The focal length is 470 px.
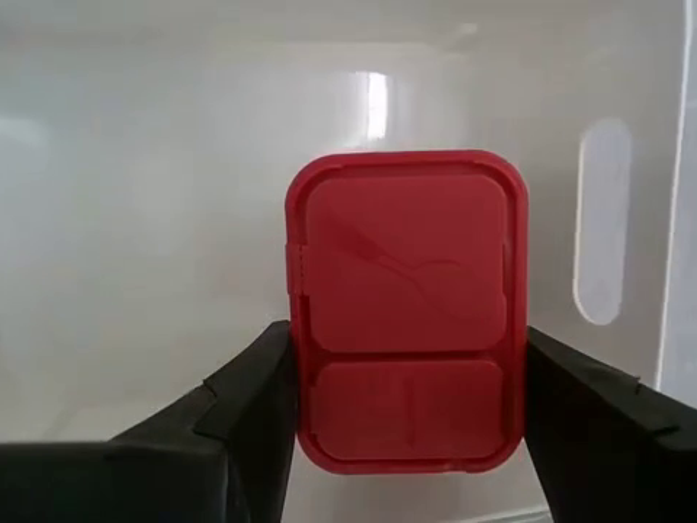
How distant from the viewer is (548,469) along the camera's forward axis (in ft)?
0.276

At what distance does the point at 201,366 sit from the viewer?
17.6 cm

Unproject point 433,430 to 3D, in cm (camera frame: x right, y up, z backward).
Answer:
(1.7, -3.3, -9.1)

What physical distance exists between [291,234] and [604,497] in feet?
0.218

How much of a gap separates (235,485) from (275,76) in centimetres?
13.9

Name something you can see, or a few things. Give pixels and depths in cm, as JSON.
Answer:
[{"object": "red spice box", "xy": [408, 311], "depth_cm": 8.9}]

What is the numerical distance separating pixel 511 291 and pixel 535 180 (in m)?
0.113

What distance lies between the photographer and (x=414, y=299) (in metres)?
0.089

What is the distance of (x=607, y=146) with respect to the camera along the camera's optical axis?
190mm

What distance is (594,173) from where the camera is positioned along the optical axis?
19.1 centimetres

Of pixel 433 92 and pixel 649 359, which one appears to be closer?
pixel 433 92

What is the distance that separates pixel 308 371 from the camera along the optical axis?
0.092 m

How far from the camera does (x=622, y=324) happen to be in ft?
0.672

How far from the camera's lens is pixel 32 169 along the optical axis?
15.6 centimetres

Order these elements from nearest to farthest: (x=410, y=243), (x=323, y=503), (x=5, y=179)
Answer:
(x=410, y=243), (x=5, y=179), (x=323, y=503)

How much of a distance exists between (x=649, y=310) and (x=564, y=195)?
0.070 m

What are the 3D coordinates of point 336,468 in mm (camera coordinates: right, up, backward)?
(-2, -42, -94)

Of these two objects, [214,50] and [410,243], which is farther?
[214,50]
